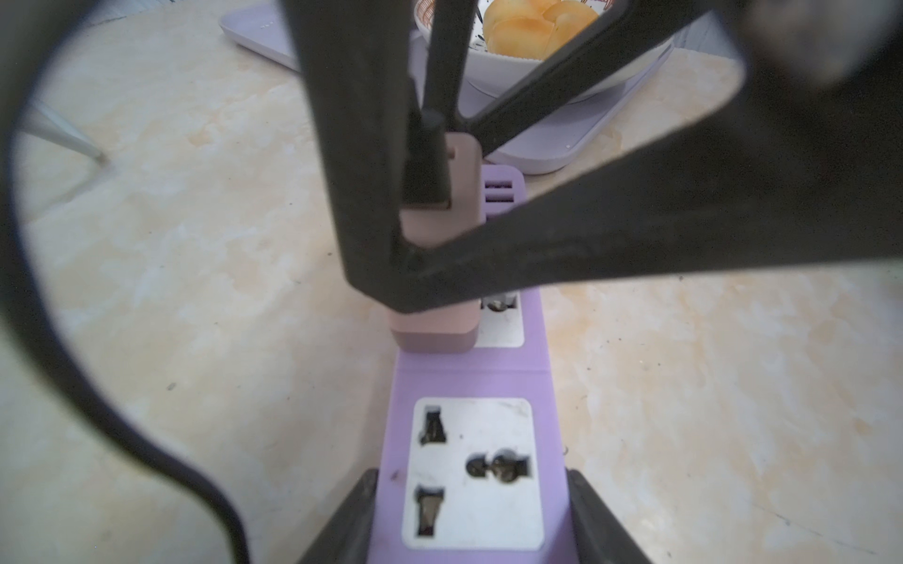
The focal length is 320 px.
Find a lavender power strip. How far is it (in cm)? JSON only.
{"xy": [484, 372], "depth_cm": 8.8}
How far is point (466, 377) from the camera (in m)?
0.09
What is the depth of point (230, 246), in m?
0.15
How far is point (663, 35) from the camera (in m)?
0.07
